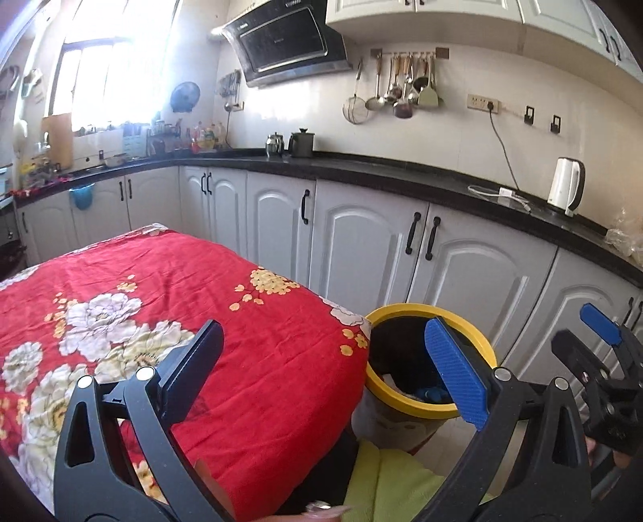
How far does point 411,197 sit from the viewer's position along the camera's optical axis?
25.19 inches

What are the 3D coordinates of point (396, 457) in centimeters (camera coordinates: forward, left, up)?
(22.6, -9.6, -25.7)

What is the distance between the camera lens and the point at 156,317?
0.304 m

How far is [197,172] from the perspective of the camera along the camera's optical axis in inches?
52.08

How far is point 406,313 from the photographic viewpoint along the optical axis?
0.487 metres

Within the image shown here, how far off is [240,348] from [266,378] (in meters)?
0.059

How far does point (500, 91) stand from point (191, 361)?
1.342 metres

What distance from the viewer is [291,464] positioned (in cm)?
16.7

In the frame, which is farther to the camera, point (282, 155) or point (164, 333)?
point (282, 155)

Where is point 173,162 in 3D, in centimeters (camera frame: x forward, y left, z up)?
(142.5, 103.3, 65.0)

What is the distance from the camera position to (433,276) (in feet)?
2.201

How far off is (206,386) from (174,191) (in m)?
1.679

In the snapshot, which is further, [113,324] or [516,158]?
[516,158]

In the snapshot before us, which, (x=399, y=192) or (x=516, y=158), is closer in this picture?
(x=399, y=192)

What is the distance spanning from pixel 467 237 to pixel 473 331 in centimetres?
27.0

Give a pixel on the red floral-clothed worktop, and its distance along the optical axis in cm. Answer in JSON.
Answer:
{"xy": [181, 305], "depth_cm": 34.1}

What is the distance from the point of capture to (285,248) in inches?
40.21

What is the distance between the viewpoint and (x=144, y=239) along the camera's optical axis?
0.560m
